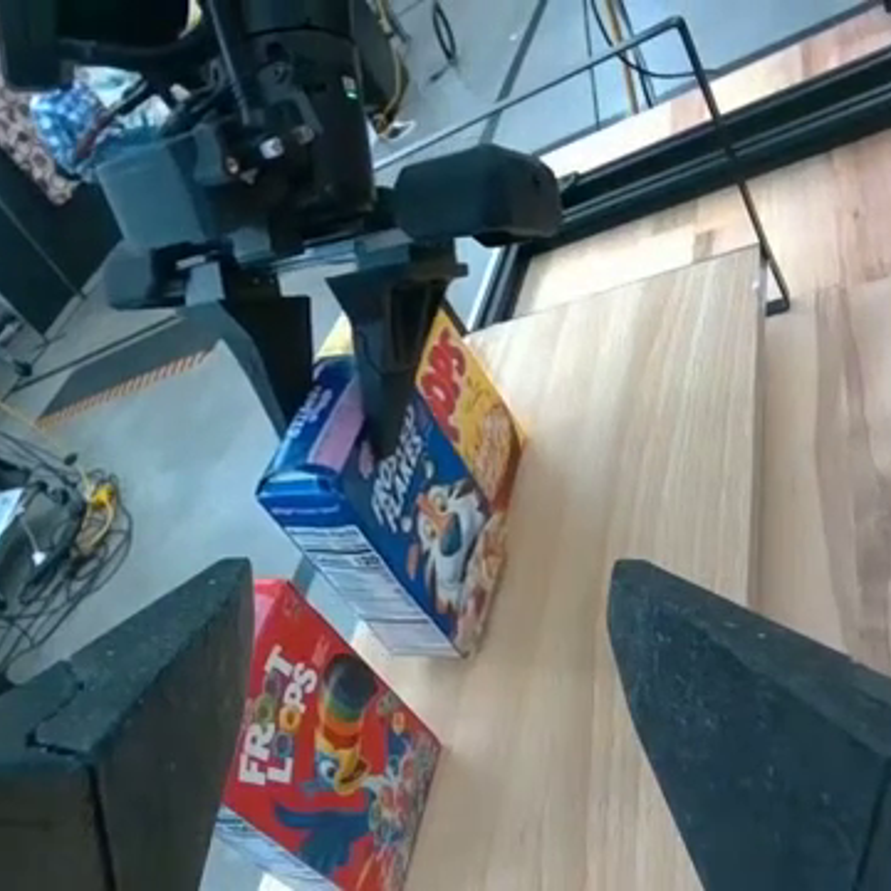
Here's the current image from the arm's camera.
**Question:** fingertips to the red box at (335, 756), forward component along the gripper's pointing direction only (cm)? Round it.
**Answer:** ~14 centimeters

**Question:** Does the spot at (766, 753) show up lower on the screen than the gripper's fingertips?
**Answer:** yes

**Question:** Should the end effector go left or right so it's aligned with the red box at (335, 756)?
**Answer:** left

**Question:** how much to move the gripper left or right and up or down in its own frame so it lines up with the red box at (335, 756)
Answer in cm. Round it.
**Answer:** left: 2 centimeters; down: 14 centimeters

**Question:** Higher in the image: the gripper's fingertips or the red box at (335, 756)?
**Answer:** the gripper's fingertips

